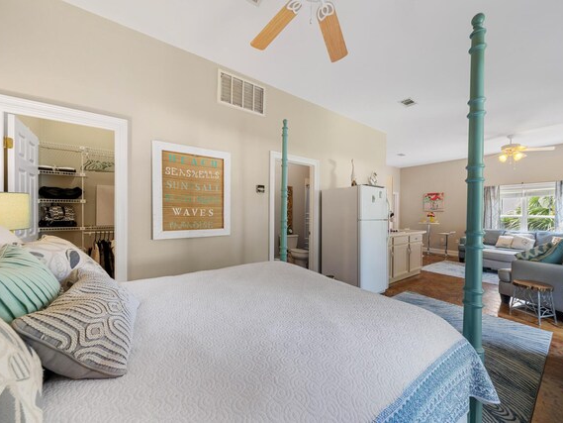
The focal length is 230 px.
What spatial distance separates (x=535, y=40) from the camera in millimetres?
1928

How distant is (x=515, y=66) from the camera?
2292 millimetres

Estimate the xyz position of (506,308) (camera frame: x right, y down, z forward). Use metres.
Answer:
(2.89, 1.24, 2.88)

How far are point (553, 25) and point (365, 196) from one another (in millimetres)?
2127

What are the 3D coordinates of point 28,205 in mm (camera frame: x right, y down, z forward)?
(-1480, -36, 1453)

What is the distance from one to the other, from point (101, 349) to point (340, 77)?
3.02 meters

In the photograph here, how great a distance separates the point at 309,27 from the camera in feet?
6.39

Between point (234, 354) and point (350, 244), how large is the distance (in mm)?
2620

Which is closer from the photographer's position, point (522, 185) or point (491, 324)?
point (491, 324)

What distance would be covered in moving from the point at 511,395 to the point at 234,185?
2840mm

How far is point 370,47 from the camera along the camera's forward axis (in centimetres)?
214

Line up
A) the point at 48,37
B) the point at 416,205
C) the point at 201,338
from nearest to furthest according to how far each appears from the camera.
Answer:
the point at 201,338 → the point at 48,37 → the point at 416,205

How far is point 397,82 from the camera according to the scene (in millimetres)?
2707

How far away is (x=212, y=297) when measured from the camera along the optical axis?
1255 mm

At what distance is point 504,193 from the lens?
219 inches

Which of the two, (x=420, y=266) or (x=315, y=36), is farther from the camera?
(x=420, y=266)

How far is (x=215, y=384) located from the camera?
628mm

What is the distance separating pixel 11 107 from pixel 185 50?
1421 millimetres

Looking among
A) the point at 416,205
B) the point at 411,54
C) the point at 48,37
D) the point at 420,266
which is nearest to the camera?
the point at 48,37

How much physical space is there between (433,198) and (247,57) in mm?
6588

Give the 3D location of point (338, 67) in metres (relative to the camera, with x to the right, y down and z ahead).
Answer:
(0.62, -1.54, 2.49)

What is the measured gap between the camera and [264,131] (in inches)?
115

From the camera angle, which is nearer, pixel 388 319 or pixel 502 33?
pixel 388 319
